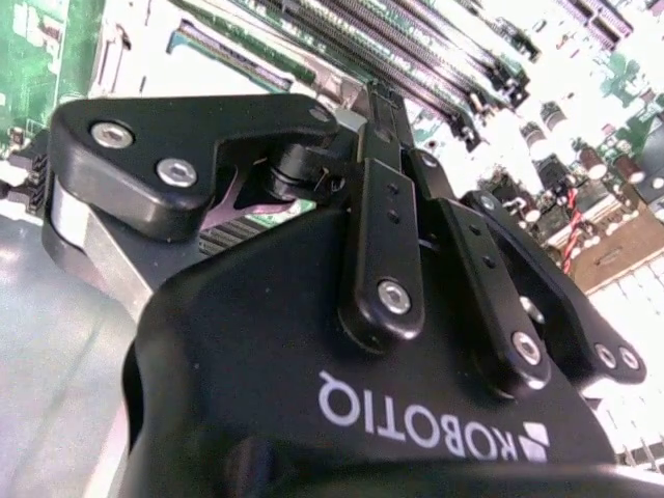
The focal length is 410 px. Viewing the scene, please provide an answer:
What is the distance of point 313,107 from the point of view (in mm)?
129

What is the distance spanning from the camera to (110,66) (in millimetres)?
140

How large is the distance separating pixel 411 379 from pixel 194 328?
3.8cm

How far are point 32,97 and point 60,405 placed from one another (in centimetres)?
11.8

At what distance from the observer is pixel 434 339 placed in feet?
0.270

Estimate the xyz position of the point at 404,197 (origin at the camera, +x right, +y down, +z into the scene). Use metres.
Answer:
(0.019, -0.012, 0.106)

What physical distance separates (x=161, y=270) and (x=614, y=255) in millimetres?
166

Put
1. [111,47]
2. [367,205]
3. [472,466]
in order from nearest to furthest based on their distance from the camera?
[472,466], [367,205], [111,47]

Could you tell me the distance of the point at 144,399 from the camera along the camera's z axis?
0.061 meters

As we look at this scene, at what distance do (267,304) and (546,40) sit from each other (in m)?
0.126

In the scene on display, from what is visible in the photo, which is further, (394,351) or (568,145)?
(568,145)

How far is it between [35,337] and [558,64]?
0.728 ft

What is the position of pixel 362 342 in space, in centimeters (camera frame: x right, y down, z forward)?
(0.6, 1.7, 7.3)

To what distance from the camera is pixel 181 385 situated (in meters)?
0.057

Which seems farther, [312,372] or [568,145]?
[568,145]

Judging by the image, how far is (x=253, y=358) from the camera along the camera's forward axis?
62mm

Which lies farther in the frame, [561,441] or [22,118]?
[22,118]

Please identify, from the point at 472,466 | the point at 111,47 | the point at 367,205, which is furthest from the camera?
the point at 111,47

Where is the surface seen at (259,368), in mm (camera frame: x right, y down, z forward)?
(-11, 18, 61)

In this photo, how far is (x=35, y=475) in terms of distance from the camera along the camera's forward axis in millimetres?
140

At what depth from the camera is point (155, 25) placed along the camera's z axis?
0.425ft

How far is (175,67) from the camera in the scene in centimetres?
13.8

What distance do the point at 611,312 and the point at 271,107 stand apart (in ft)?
0.485
